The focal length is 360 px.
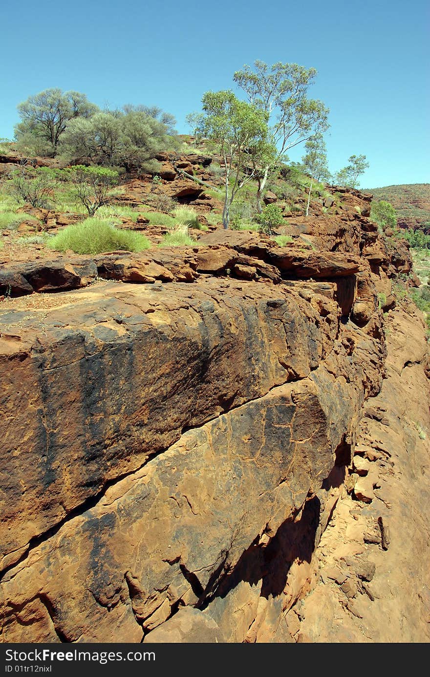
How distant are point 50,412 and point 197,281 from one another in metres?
3.34

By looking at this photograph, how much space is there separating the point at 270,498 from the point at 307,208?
1999cm

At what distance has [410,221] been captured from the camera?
185 ft

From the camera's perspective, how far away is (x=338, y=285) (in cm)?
903

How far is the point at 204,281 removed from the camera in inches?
227

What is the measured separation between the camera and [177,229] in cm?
995

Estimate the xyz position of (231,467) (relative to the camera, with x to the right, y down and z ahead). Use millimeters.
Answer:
(212, 1626, 4477)

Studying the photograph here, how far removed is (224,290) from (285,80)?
24.8 meters

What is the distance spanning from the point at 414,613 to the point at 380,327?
8864 millimetres

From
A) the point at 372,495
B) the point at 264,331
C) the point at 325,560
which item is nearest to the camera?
the point at 264,331

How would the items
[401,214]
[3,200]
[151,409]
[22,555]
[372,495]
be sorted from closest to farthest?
[22,555] < [151,409] < [372,495] < [3,200] < [401,214]

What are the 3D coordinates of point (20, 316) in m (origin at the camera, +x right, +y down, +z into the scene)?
(-1.86, -0.21, 3.40)

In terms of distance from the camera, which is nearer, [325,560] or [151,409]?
[151,409]

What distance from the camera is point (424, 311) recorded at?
2294 centimetres

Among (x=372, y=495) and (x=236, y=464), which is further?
(x=372, y=495)

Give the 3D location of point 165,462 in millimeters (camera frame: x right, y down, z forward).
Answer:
(-533, 1348, 3857)

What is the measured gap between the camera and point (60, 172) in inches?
546

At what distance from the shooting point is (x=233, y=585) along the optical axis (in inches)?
183

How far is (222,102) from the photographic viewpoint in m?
15.8

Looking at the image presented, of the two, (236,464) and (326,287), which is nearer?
(236,464)

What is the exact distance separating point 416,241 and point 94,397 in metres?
55.2

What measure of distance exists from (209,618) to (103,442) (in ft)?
7.25

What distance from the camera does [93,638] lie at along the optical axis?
121 inches
